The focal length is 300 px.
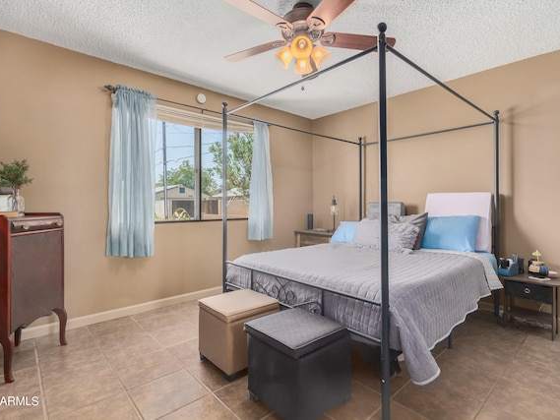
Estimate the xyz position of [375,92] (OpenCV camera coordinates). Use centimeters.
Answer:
(122, -149, 377)

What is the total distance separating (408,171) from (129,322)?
357 centimetres

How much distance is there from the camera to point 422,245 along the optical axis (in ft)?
9.84

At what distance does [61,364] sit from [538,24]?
4.39 metres

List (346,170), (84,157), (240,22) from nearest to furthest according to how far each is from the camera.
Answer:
(240,22), (84,157), (346,170)

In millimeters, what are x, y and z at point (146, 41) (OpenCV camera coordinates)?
(-1170, -1475, 2624)

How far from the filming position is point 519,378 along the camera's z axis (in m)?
1.88

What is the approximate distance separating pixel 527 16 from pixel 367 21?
1167 millimetres

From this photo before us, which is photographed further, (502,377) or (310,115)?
(310,115)

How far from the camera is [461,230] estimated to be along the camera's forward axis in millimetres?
2832

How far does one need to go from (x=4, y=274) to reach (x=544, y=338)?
4.08m

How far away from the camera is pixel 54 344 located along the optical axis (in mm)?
2464

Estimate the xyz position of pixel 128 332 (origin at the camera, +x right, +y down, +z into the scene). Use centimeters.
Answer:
(-135, 110, 268)

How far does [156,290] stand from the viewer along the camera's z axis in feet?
10.8

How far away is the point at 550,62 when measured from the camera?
8.88 ft

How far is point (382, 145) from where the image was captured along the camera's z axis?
156 cm

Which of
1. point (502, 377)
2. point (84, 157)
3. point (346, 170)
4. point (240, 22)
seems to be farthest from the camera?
point (346, 170)

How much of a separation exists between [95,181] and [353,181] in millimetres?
3207

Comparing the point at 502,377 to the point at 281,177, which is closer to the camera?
the point at 502,377

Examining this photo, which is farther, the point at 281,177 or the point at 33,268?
the point at 281,177

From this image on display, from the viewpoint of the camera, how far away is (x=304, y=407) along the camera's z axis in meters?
1.40

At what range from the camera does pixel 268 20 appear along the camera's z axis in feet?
6.04

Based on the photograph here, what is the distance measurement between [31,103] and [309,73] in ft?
7.87
